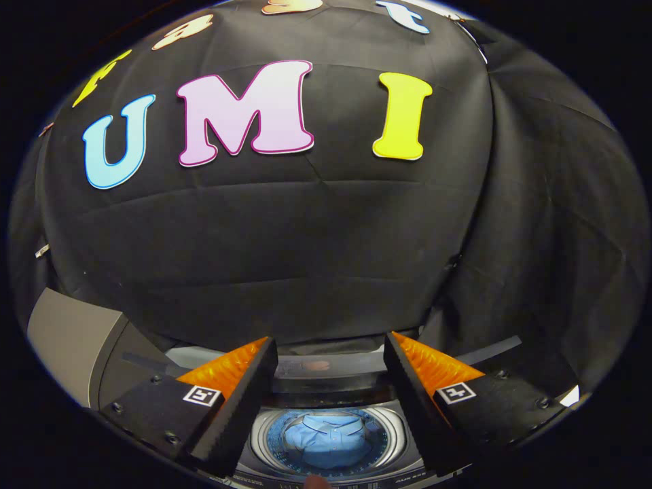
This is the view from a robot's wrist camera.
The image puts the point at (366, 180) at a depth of 55.7cm.
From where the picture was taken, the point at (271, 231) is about 59.6cm away.
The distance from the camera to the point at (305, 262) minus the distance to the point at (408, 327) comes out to -24.6cm.
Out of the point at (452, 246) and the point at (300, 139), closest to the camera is the point at (300, 139).
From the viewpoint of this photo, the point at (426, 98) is 43.5cm away.
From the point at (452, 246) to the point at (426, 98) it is 56.9cm.
